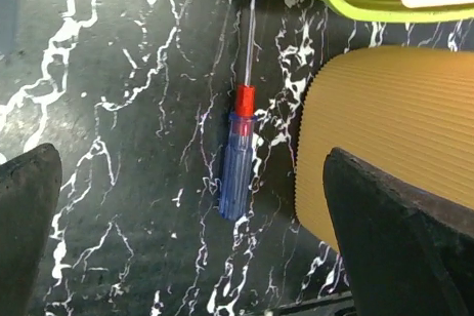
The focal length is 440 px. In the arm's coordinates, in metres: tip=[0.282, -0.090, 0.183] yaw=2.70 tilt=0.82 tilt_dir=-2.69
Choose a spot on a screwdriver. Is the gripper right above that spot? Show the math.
Screwdriver: pixel (240, 142)
Where the gripper would land: (49, 68)
Error right in the image ≈ 0.146 m
Error up in the image ≈ -0.078 m
Image right, in the arm's axes = (cos(yaw), sin(yaw)) = (cos(2.70), sin(2.70)) = (-0.904, 0.427)
Image up, in the arm's axes = (-sin(yaw), cos(yaw)) = (-0.427, -0.904)
Move = error right × image right + error up × image up = 0.146 × (-0.904, 0.427) + (-0.078) × (-0.427, -0.904) = (-0.099, 0.133) m
New position = tip + move = (0.282, -0.090) + (-0.099, 0.133) = (0.183, 0.043) m
Distance to move = √((-0.099)² + 0.133²) = 0.166 m
Lined up (within 0.02 m)? 0.166 ≥ 0.02, so no
